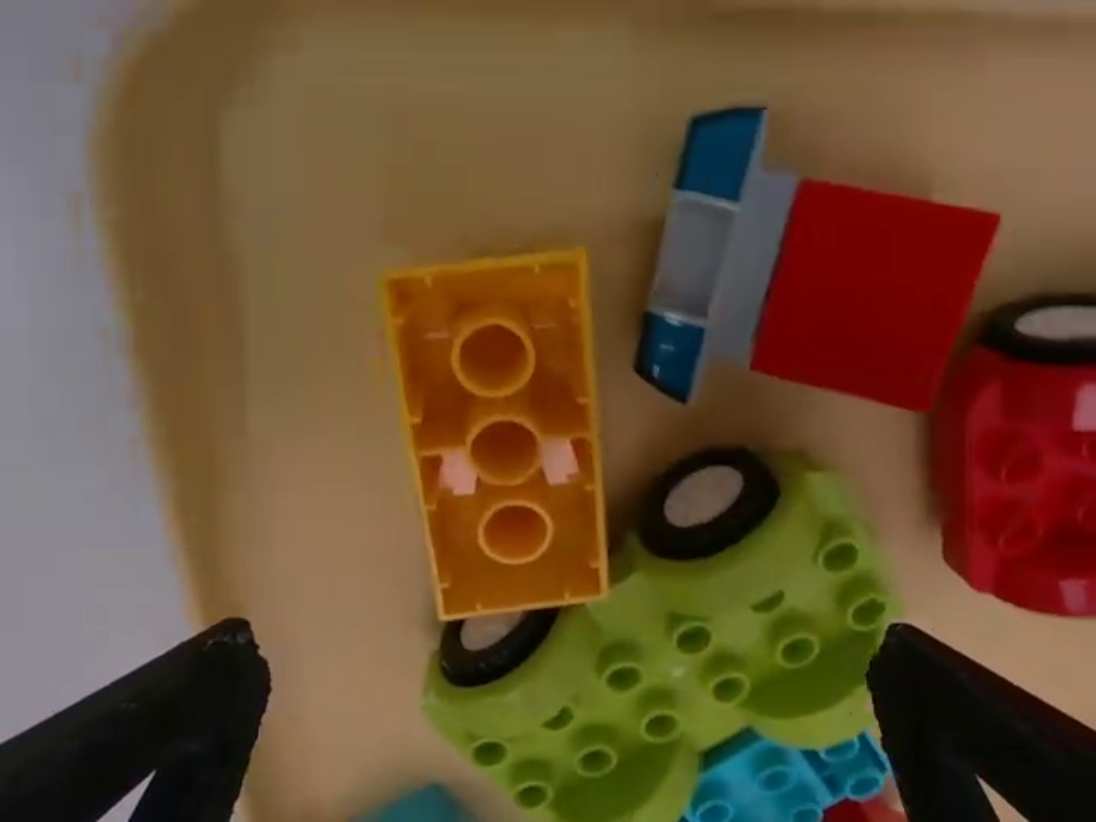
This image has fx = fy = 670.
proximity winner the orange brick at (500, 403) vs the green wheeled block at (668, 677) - the orange brick
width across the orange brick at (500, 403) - 0.03 meters
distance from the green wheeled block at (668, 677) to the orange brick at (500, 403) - 0.07 meters
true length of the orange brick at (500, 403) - 0.06 meters
